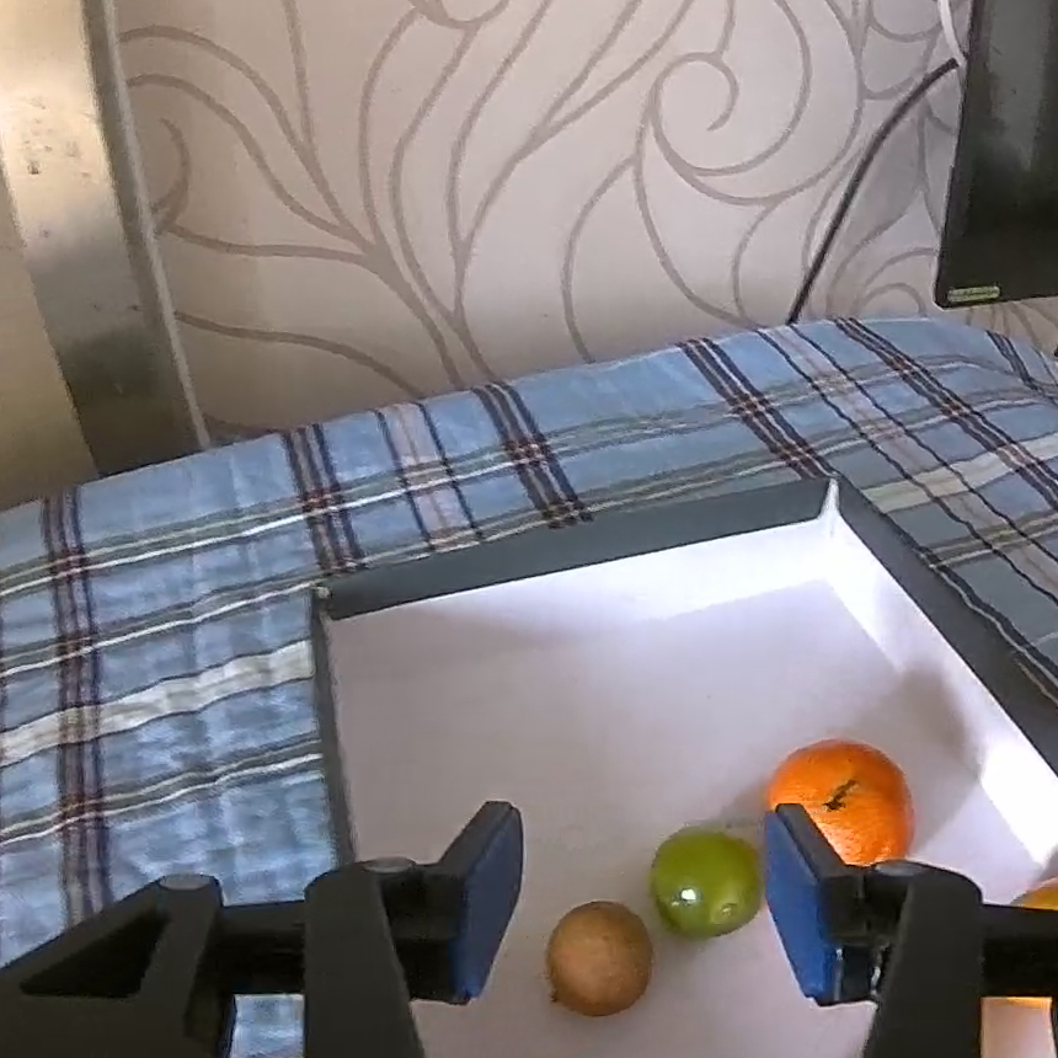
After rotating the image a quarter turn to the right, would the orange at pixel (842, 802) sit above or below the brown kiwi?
below
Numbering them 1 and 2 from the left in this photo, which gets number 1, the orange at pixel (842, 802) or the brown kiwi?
the brown kiwi
